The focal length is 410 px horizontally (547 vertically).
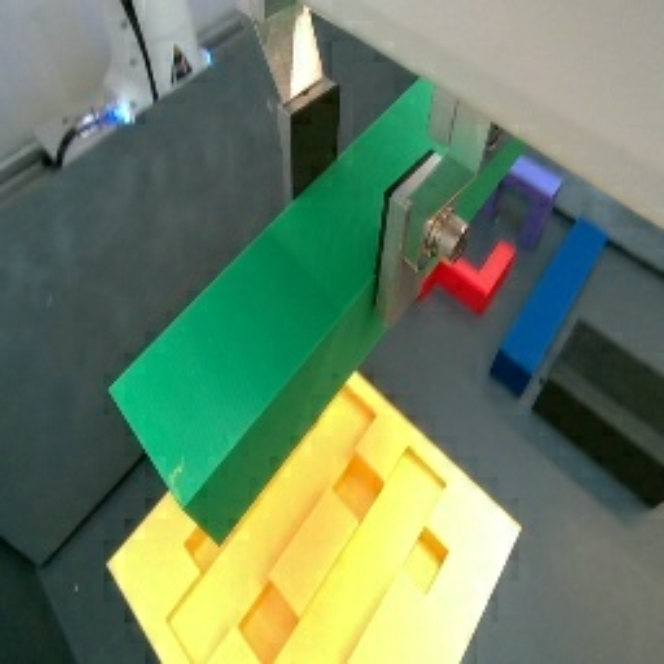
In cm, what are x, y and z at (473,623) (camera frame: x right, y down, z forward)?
(10.6, 15.4, 28.7)

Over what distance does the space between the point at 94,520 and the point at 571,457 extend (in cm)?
46.4

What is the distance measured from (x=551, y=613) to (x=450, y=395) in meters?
0.17

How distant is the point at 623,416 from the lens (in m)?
0.41

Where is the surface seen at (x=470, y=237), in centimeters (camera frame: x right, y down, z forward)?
(19.4, -9.7, 53.6)

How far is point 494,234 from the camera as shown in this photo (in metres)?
0.54

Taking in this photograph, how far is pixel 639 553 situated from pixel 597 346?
15.0cm

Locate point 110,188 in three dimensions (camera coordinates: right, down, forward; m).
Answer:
(-0.204, -0.105, 0.384)

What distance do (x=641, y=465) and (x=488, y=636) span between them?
18.0cm

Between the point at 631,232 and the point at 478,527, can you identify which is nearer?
the point at 478,527

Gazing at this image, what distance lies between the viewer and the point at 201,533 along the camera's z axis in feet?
1.09

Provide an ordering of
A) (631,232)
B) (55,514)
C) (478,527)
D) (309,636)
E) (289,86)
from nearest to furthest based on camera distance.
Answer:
(289,86) → (309,636) → (478,527) → (55,514) → (631,232)

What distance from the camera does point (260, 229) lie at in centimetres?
47.1

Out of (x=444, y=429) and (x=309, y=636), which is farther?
(x=444, y=429)

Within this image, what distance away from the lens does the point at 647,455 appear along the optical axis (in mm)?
349

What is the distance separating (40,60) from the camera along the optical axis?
0.66 m

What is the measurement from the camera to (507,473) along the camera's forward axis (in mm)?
390

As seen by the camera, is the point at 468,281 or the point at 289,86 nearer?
the point at 289,86

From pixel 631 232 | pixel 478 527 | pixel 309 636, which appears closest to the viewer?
pixel 309 636

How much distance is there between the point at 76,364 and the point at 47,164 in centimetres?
46.7

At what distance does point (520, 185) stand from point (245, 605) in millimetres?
455

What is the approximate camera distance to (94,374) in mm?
380

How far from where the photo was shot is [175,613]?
0.992 ft
